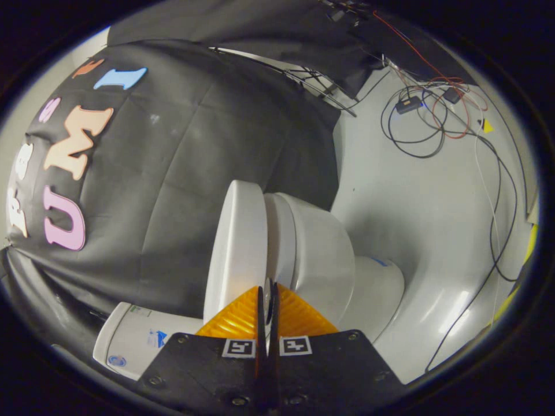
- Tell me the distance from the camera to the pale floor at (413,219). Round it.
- I'd estimate 44 centimeters.
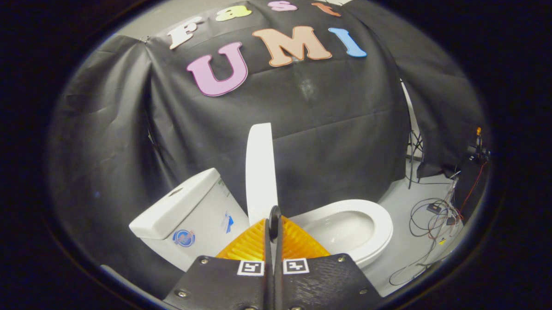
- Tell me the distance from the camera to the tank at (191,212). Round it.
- I'd estimate 26 centimeters.
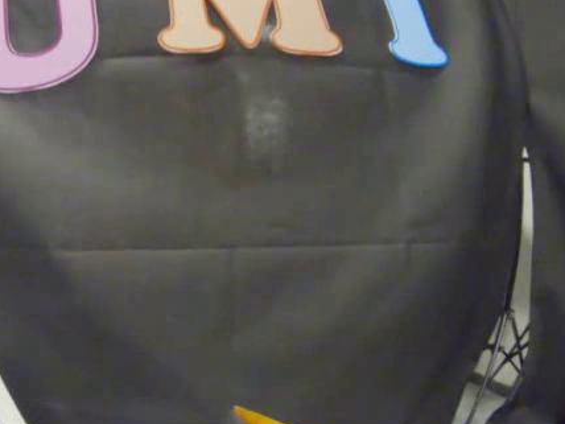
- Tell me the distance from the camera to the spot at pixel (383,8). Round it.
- I'd estimate 85 centimeters.
